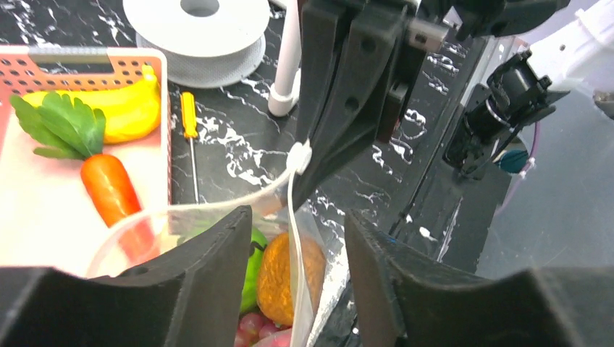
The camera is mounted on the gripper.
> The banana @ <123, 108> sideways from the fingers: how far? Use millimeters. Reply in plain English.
Relative to the jaws, the side-to-side position of the banana @ <123, 108> is 215 mm left.
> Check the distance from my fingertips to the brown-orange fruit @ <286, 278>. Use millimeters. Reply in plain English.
The gap between the jaw tips and the brown-orange fruit @ <286, 278> is about 91 mm.
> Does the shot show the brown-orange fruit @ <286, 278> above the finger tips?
No.
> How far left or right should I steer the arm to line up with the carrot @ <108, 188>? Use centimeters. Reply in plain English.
Centering the tool tip on the carrot @ <108, 188> calls for a sideways translation of 20.8 cm left.
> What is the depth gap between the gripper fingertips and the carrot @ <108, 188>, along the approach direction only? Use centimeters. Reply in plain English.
Along the tool axis, the carrot @ <108, 188> sits beyond the tool tip by 12.5 cm.
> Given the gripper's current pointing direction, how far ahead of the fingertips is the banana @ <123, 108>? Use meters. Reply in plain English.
The fingertips would draw even with the banana @ <123, 108> after a forward move of 0.223 m.
